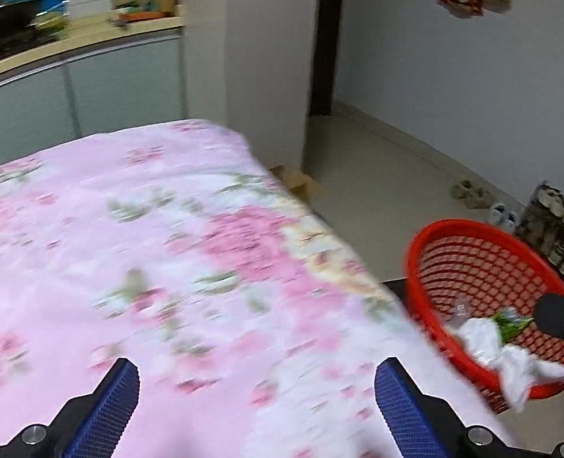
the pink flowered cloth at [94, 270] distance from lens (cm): 23.0
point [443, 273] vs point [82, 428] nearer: point [82, 428]
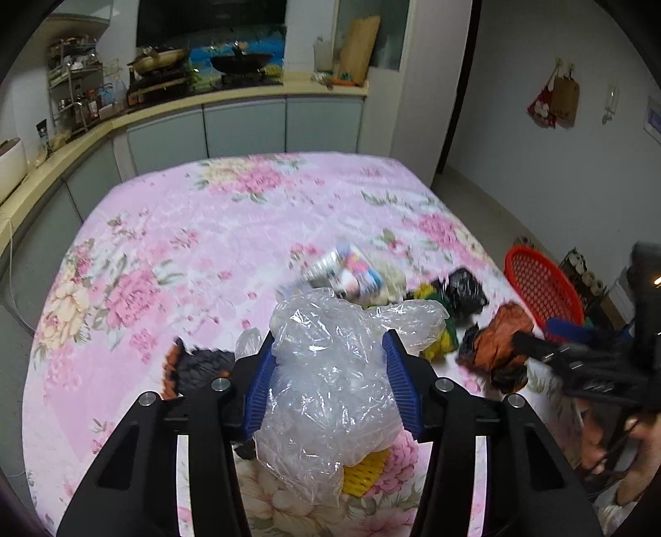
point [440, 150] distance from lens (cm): 105.1
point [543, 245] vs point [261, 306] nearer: point [261, 306]
